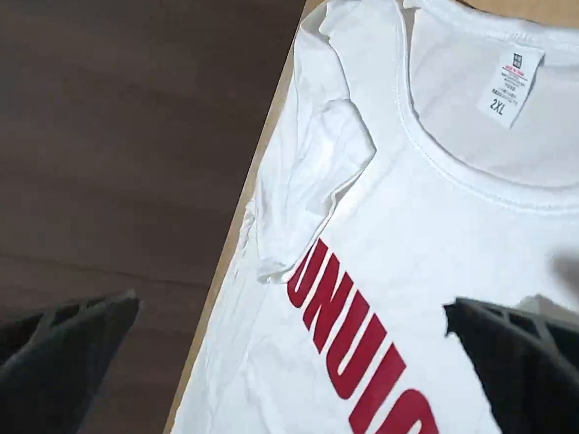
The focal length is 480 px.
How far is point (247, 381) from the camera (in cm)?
40.7
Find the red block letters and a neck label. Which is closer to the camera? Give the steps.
Red block letters: at (357, 378), depth ≈ 26.3 cm
Neck label: at (510, 88), depth ≈ 20.4 cm
Comparison: 20.4 < 26.3
Closer: neck label
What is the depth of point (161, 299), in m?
1.201
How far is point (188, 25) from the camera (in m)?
0.937
